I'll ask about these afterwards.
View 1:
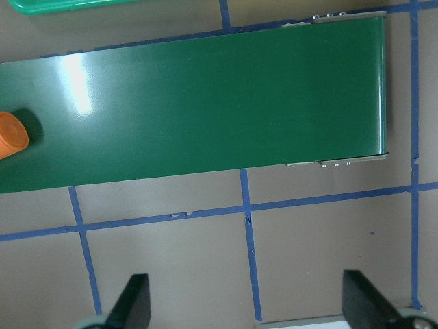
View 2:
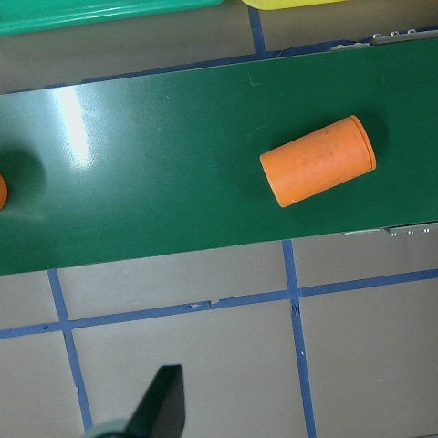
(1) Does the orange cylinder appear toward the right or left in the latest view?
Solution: right
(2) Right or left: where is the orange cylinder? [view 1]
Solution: left
